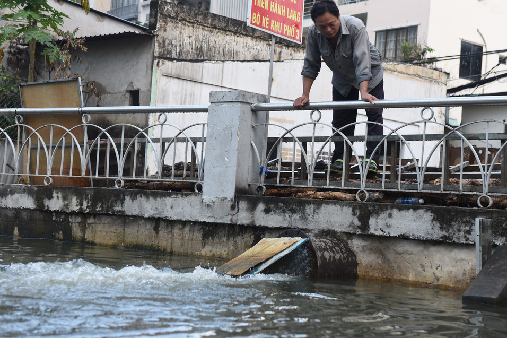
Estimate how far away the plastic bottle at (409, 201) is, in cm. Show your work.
Endpoints: (394, 201), (424, 201)
Physical span ~ 23.5 cm
Apparent span = 424 - 394 = 30 px
Focal length ~ 620 px
Distance = focal length * physical span / apparent span = 620 * 23.5 / 30 = 485.7 cm
